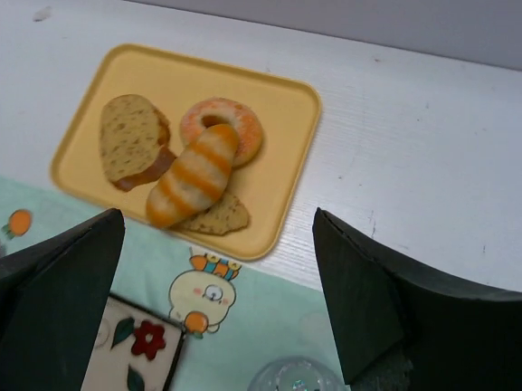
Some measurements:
Looking at the striped croissant located at (194, 180) and the tray located at (175, 81), the camera sits closer to the striped croissant.
The striped croissant located at (194, 180) measures 2 in across.
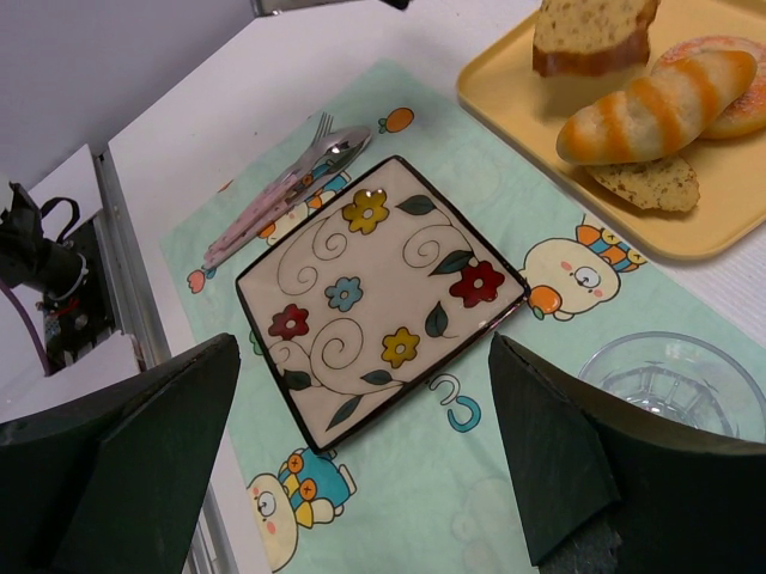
Looking at the striped croissant located at (644, 122) and the flowered plate located at (374, 293), the camera sits closer to the striped croissant.
The flowered plate located at (374, 293) measures 8 in across.
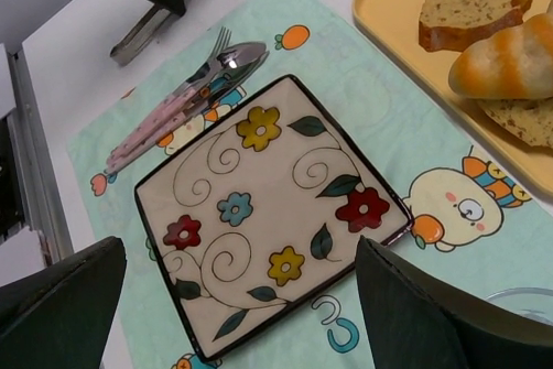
Looking at the striped croissant located at (545, 56) and the tray located at (388, 1), the camera sits closer to the striped croissant.
